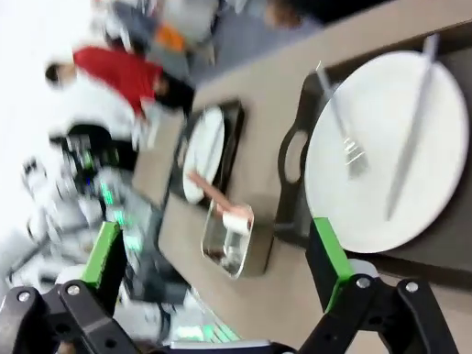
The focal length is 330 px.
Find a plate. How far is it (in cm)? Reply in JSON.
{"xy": [206, 142], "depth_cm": 93.7}
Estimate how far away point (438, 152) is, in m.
0.316
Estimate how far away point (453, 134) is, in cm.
29.7
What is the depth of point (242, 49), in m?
3.069
